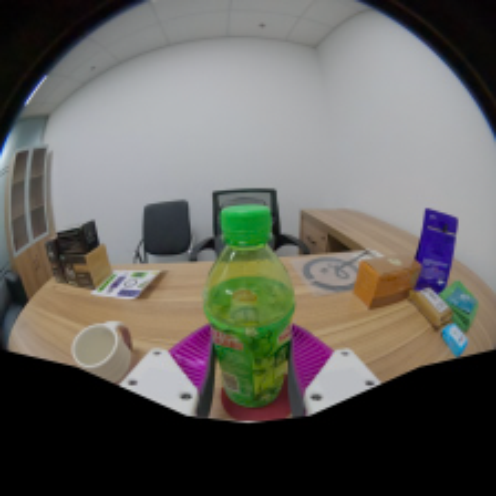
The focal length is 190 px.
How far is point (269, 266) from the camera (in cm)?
10.6
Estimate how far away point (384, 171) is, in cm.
89.6
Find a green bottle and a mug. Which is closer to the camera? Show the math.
Green bottle: at (251, 311), depth ≈ 9.7 cm
Mug: at (102, 346), depth ≈ 16.3 cm
Compare the depths: 9.7 < 16.3
Answer: green bottle
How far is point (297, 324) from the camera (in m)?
0.286
